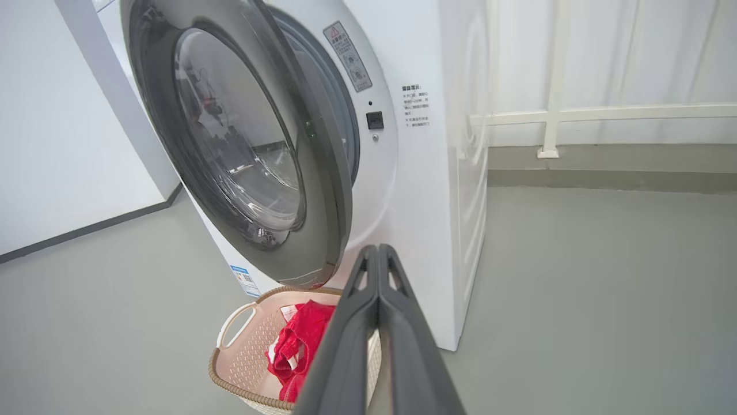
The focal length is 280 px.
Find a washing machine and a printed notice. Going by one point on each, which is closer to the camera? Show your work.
Washing machine: pixel (313, 97), depth ≈ 27.6 cm
Printed notice: pixel (416, 98), depth ≈ 35.2 cm
Compare the depths: 27.6 < 35.2
Closer: washing machine
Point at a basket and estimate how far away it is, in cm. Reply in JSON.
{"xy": [242, 375], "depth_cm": 59.6}
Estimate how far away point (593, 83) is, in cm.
103.9
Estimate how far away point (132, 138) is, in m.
1.612
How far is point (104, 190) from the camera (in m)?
1.672
